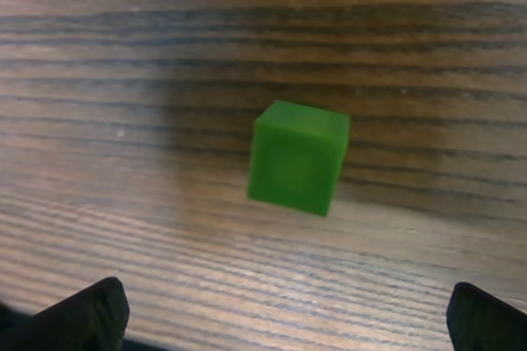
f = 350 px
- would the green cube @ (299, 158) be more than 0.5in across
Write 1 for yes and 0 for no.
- 1
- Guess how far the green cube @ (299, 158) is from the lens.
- The estimated depth of the green cube @ (299, 158) from the camera is 9.8cm.
